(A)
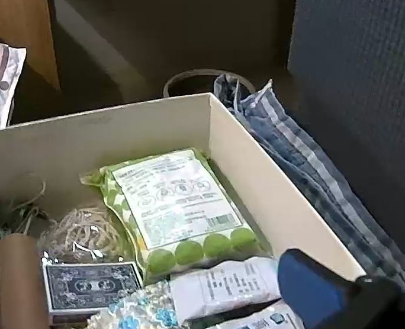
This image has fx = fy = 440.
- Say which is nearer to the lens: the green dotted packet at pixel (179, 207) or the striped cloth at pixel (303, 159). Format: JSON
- {"estimate": "green dotted packet"}
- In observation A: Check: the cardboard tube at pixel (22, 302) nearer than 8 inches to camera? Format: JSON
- {"estimate": false}
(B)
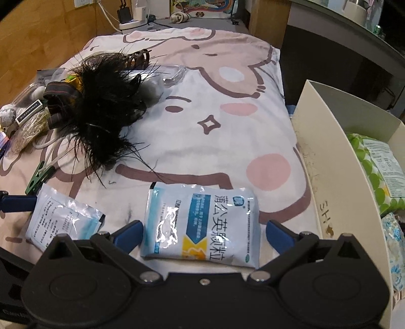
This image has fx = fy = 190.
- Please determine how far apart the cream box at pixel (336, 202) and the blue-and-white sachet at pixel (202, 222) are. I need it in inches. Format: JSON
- {"estimate_in": 5.0}
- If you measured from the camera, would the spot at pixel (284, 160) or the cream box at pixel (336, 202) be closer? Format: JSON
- {"estimate": "cream box at pixel (336, 202)"}
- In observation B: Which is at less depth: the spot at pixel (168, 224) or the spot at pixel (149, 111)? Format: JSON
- {"estimate": "spot at pixel (168, 224)"}
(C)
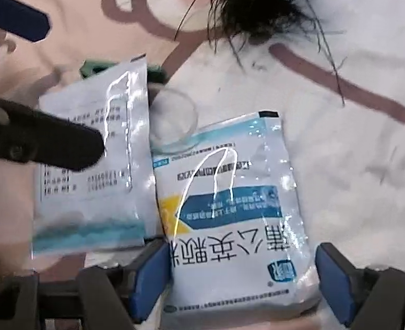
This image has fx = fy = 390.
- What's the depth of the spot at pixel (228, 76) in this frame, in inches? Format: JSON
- {"estimate_in": 8.4}
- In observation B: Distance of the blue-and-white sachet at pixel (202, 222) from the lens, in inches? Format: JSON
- {"estimate_in": 5.6}
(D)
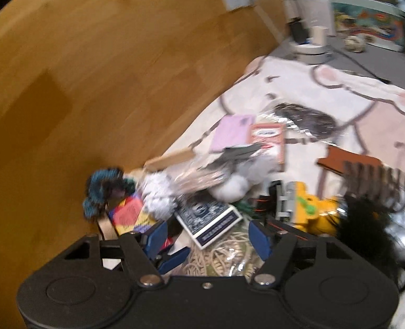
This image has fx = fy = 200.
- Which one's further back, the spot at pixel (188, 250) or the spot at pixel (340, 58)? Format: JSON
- {"estimate": "spot at pixel (340, 58)"}
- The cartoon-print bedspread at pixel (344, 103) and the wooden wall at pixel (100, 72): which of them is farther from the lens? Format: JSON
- {"estimate": "cartoon-print bedspread"}
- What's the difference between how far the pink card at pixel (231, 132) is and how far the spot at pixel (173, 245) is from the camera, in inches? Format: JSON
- {"estimate_in": 4.0}
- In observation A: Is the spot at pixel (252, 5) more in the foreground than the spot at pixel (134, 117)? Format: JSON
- {"estimate": false}
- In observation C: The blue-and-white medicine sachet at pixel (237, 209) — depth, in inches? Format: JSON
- {"estimate_in": 6.4}
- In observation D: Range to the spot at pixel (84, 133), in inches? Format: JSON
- {"estimate_in": 10.1}
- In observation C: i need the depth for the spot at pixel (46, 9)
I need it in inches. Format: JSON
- {"estimate_in": 10.3}
